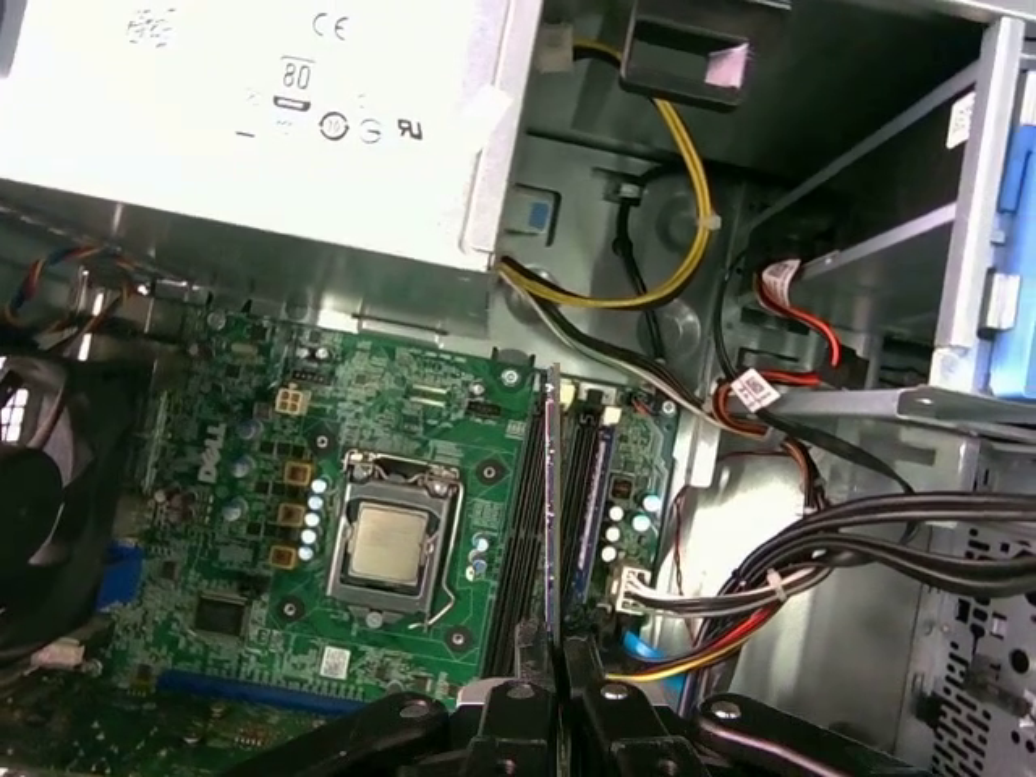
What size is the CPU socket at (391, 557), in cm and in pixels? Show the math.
True size ≈ 6.7 cm
Endpoints: (383, 612), (407, 460)
Apparent size = sqrt((407 - 383)^2 + (612 - 460)^2) = 154 px
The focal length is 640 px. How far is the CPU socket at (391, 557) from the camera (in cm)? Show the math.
Distance = focal length * true size / apparent size = 640 * 6.7 / 154 = 27.8 cm
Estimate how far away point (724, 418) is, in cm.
27.2
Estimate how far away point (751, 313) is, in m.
0.300
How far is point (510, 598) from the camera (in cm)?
28.0
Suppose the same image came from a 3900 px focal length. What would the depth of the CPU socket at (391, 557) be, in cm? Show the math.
Distance = focal length * true size / apparent size = 3900 * 6.7 / 154 = 169.7 cm
